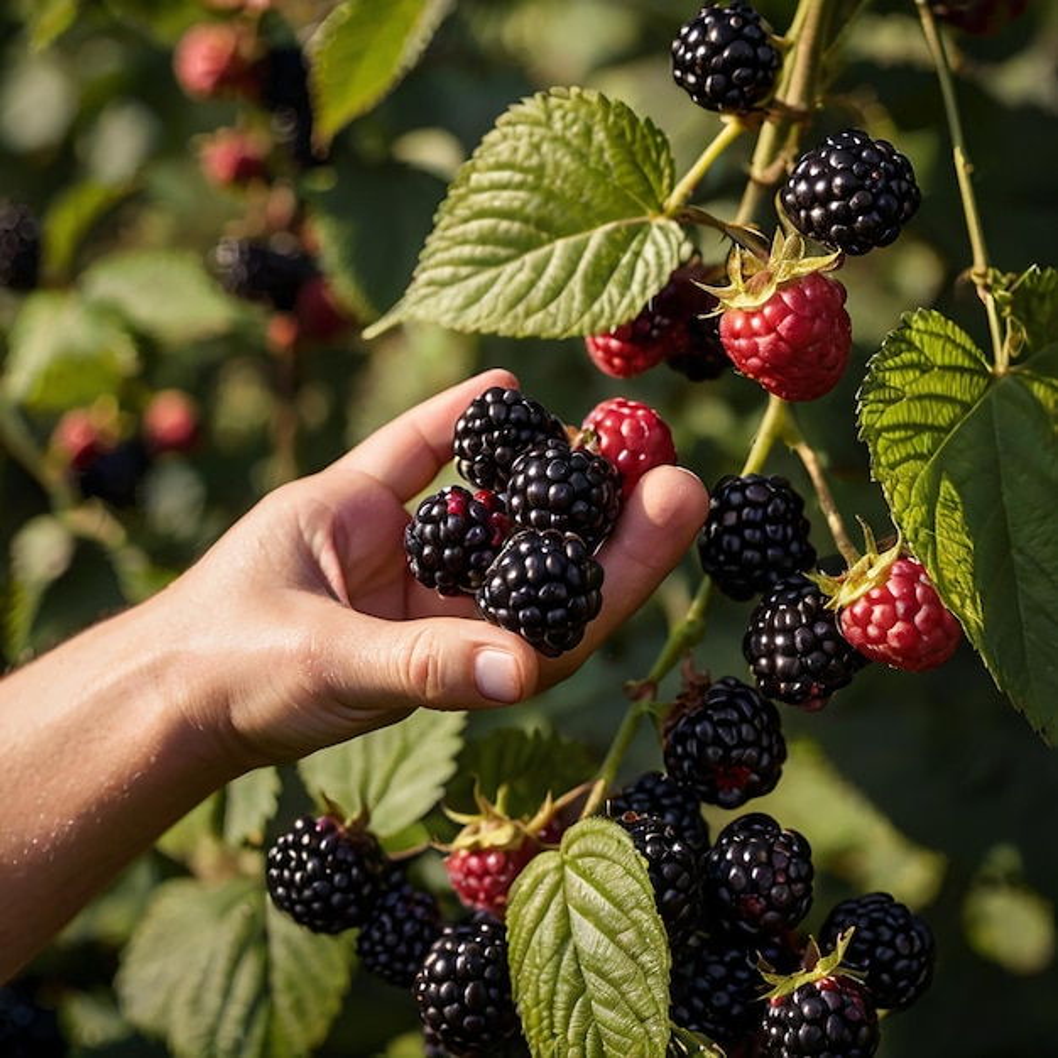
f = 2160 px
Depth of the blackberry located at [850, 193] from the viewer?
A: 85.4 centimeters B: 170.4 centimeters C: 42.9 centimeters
C
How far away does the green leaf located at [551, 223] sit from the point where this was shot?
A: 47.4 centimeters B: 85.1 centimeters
A
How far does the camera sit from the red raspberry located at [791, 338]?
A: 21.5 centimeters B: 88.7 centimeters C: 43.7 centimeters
C
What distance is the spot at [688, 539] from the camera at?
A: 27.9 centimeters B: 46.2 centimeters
B
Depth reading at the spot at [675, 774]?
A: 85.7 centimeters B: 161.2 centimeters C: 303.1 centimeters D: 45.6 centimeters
D
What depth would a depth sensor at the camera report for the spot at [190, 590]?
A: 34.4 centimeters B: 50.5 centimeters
B
